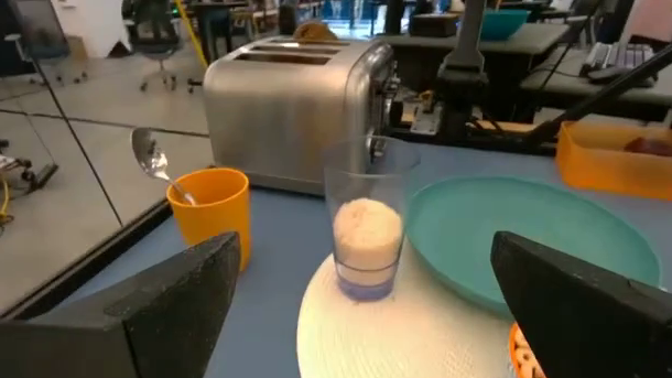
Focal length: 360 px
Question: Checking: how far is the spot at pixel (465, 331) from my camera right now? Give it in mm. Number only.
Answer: 334

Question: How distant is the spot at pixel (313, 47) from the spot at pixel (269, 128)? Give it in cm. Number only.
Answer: 15.5

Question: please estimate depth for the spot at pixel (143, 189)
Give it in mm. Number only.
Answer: 2285

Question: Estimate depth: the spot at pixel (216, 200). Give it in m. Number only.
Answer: 0.405

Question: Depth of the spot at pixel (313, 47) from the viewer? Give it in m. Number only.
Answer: 0.556

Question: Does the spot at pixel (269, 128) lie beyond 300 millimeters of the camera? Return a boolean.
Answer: true

